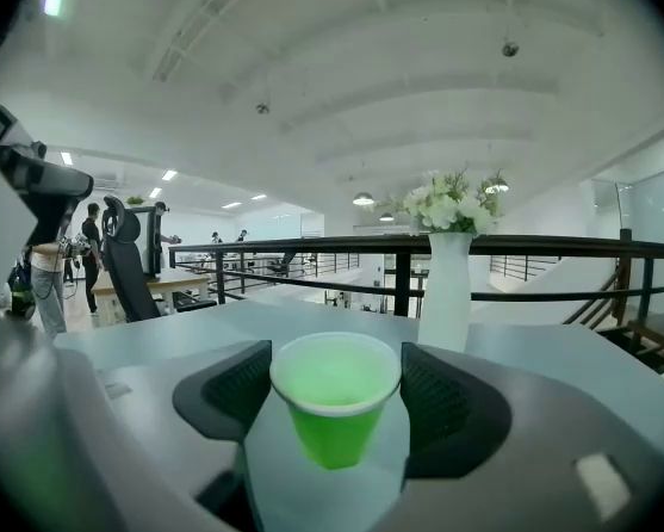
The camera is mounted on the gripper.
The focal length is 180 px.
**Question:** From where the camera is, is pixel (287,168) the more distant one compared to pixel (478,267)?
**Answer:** nope

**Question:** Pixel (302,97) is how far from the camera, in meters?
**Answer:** about 2.4 meters

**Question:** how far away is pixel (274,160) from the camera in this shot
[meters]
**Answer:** about 3.7 meters

